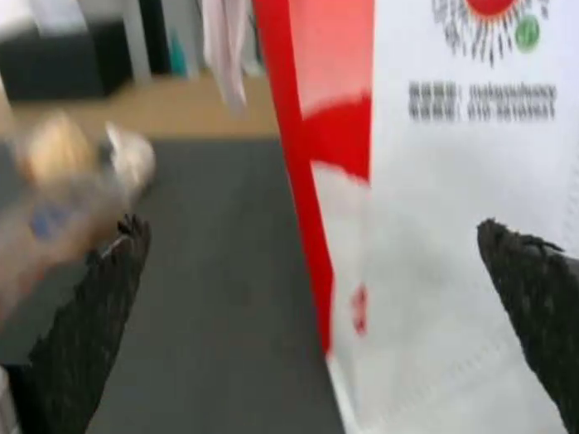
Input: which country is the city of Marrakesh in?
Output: Morocco
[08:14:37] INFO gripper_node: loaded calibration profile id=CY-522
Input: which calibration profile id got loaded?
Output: The loaded calibration profile id is CY-522.
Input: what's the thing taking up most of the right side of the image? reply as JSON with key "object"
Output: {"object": "red and white package with printed text"}
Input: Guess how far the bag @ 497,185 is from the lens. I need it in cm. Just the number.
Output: 18.1
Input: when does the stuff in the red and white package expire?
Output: Can't tell, no expiry date is readable in the photo.
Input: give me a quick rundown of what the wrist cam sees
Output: A red and white printed package fills much of the right side, with dark textured gripper fingers at both edges. Below and behind it is a dark grey surface, with a blurry clear plastic-wrapped item on the left. The background is out of focus, with a black boxy object at the upper left and something pale pink hanging near the top.
